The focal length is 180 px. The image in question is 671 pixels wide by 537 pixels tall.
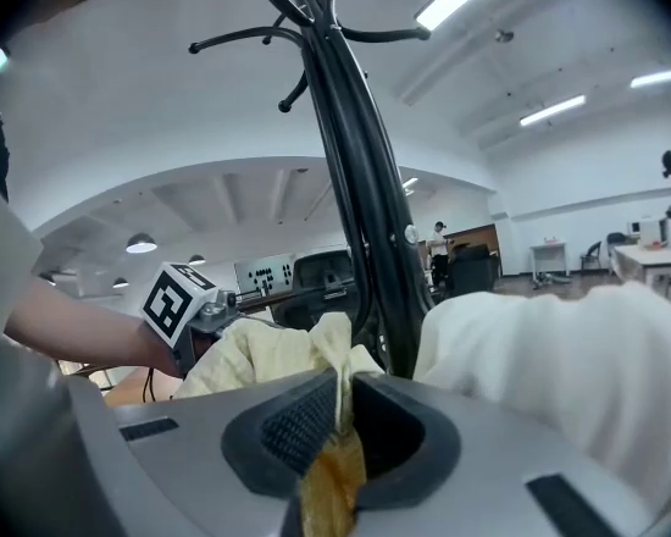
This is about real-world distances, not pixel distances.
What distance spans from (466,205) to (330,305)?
4.945 m

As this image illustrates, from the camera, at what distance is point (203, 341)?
0.510 feet

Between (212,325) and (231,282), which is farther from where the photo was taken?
(231,282)

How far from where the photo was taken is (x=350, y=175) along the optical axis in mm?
131

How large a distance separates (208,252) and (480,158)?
779.3 centimetres

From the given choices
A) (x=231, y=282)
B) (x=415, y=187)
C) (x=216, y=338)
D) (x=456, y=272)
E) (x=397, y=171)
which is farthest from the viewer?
(x=231, y=282)

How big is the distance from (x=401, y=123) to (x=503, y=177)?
9.557 feet

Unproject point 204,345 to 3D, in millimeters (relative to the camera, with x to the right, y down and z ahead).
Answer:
(-135, 77, 157)

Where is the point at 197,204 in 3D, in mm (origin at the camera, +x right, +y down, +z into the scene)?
(-3585, -1696, 4072)

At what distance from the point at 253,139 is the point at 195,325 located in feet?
5.853

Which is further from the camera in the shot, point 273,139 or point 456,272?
point 456,272

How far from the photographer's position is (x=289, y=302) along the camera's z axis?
76.6 centimetres

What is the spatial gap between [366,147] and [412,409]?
0.532ft

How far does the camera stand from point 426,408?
5.6 cm

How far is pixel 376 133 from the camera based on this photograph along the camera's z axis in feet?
0.399

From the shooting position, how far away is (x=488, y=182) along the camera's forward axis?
304.3cm

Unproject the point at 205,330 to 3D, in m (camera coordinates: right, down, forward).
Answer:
(-0.126, 0.057, 0.152)

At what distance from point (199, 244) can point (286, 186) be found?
3.384 metres

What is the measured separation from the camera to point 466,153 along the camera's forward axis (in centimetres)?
281.5

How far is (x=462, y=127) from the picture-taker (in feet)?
8.503

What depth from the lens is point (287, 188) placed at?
4680 millimetres

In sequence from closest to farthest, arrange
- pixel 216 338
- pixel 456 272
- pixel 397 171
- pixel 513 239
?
pixel 397 171 → pixel 216 338 → pixel 456 272 → pixel 513 239

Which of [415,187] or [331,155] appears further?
[415,187]
